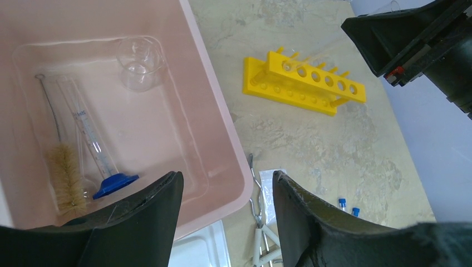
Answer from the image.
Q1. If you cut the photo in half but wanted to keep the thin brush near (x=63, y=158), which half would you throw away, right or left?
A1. right

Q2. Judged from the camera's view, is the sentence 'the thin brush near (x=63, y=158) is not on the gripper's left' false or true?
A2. false

